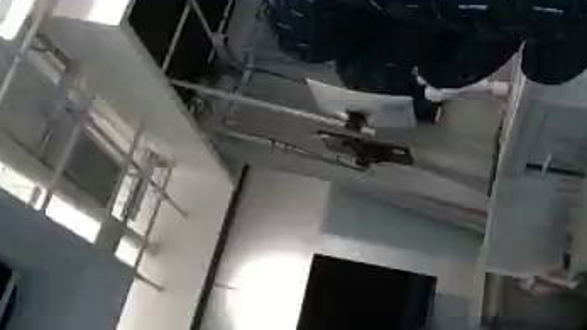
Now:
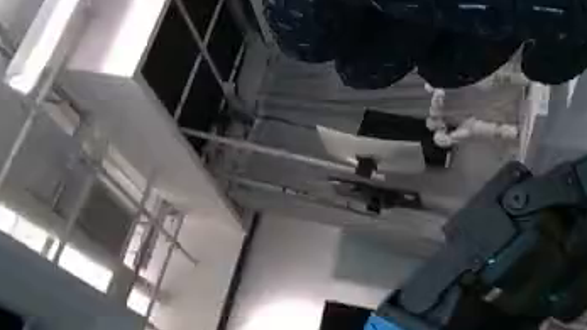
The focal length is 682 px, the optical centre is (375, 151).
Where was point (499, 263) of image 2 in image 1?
moved
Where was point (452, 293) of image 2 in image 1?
moved
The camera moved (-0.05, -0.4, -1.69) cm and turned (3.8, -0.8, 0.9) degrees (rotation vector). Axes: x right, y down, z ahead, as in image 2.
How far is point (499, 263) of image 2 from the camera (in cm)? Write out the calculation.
Same point in image 1: it moved, so can't triangulate
Estimated depth ~ 20.0 cm
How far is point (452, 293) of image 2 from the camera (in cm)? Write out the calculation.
Same point in image 1: it moved, so can't triangulate
Estimated depth ~ 20.3 cm
